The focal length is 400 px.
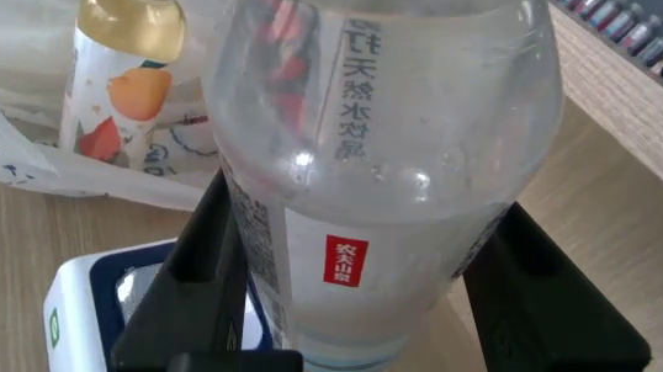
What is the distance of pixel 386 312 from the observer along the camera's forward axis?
0.293ft

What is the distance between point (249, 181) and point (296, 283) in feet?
0.089

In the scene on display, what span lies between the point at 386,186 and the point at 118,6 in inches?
9.17

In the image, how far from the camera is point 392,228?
2.46 inches

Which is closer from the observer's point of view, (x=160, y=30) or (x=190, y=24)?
(x=160, y=30)

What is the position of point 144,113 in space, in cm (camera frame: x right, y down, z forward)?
(-13.3, -5.2, 27.9)

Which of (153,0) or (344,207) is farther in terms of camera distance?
(153,0)

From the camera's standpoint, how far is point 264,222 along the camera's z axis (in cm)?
7.2

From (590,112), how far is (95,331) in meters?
0.262

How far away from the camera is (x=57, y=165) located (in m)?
0.225

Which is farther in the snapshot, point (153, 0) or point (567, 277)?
point (153, 0)

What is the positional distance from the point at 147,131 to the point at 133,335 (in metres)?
0.260

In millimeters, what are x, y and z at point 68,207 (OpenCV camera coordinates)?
(-196, 16, 290)

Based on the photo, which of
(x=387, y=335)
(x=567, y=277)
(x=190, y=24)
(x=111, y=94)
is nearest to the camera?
(x=567, y=277)

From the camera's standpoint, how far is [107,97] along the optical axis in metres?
0.257

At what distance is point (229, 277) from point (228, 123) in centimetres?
3.8

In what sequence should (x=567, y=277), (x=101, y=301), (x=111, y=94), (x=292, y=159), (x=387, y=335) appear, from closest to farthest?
1. (x=292, y=159)
2. (x=567, y=277)
3. (x=387, y=335)
4. (x=101, y=301)
5. (x=111, y=94)

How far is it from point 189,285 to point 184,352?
20 mm

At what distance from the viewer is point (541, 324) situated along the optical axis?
7.3cm

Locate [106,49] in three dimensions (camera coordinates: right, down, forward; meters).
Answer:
(-0.134, -0.082, 0.232)

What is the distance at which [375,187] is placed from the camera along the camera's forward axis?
0.198ft

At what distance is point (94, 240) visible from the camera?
0.936 ft

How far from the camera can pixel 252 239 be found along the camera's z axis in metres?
0.083
